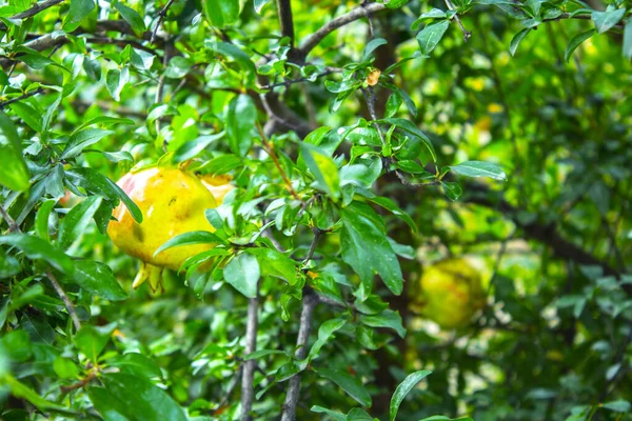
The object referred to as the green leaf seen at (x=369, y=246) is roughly 59 mm long.
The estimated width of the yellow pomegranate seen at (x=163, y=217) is 82 mm.
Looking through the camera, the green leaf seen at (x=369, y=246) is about 652 mm away.
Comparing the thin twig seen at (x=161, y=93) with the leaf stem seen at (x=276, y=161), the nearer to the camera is the leaf stem.
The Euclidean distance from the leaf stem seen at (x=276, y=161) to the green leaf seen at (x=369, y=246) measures 76 mm.
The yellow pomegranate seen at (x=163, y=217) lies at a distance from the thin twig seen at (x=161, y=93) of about 145 mm.
